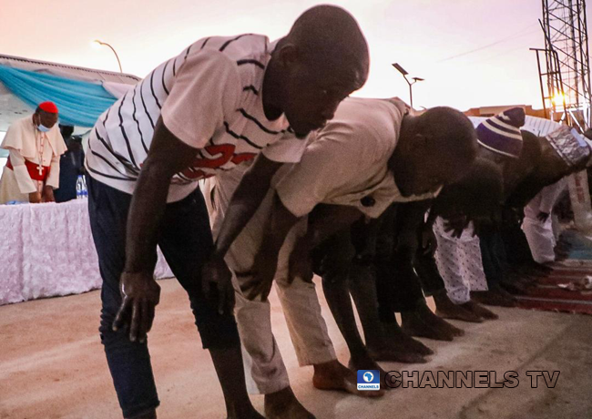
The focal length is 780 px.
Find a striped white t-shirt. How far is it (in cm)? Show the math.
Position in the image: (195, 116)
Endpoints: (86, 159), (260, 90)
Size in the image = √((260 - 86)² + (159 - 90)²) = 187 px
Actual size ≈ 53.1 cm
Distance = focal length × actual size / size in the image = 780 × 53.1 / 187 = 221.5 cm
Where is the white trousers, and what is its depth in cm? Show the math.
Position in the image: (260, 311)
Endpoints: (228, 173), (288, 384)
Size in the image = √((288 - 228)² + (384 - 173)²) = 219 px
Actual size ≈ 75.9 cm
Distance = focal length × actual size / size in the image = 780 × 75.9 / 219 = 270.3 cm
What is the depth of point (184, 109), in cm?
205.1
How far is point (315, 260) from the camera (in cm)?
301.9
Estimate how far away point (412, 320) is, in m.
3.54
